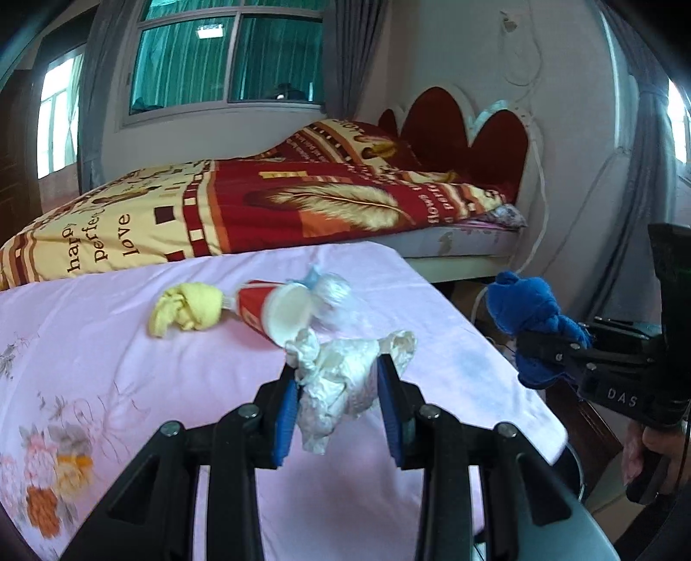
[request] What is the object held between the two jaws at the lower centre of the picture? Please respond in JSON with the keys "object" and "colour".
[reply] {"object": "crumpled paper or tissue", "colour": "white"}
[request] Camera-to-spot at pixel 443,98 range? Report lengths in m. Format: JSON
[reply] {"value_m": 1.07}
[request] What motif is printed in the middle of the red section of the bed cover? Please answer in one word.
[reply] Feather
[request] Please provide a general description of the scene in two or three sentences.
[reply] The photo shows a bedroom in which a gripper holds a crumpled white item above a pale, flower-decorated cloth with a few small objects on it. A bed with a boldly patterned cover stands behind, near a curtained window. At the right, a second black gripper, held by a person's hand, grasps a blue item.
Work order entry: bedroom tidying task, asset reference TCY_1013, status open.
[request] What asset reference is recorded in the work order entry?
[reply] TCY_1013
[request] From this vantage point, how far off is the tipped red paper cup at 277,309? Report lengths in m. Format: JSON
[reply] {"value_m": 0.27}
